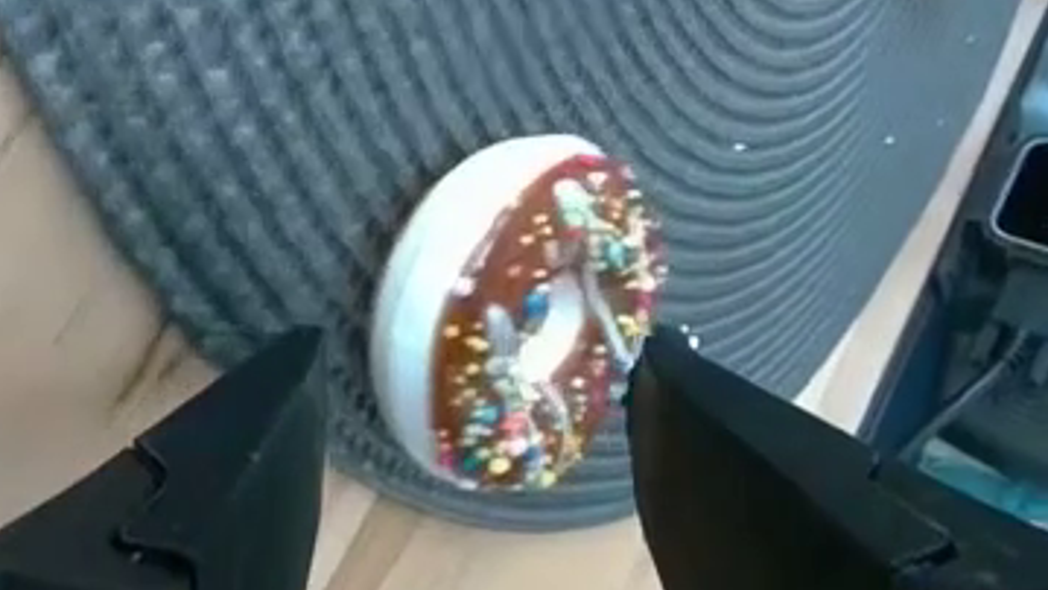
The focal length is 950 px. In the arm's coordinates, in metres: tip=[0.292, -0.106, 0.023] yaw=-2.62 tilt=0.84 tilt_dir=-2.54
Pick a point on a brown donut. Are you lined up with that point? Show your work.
Brown donut: at (521, 351)
Where the gripper would land if lowered straight down: (465, 372)
Gap right in the picture ~ 0.008 m
Gap up in the picture ~ 0.000 m
Picture right, in the arm's axes = (cos(yaw), sin(yaw)) = (cos(-2.62), sin(-2.62)) = (-0.867, -0.498)
Picture up, in the arm's axes = (-sin(yaw), cos(yaw)) = (0.498, -0.867)
Move = gap right * picture right + gap up * picture up = 0.008 * (-0.867, -0.498) + 0.000 * (0.498, -0.867) = (-0.007, -0.004) m
Target = tip + move = (0.292, -0.106) + (-0.007, -0.004) = (0.285, -0.110) m
Length of the move = sqrt((-0.007)**2 + (-0.004)**2) = 0.008 m
Lined up (within 0.02 m)? 0.008 < 0.02, so yes
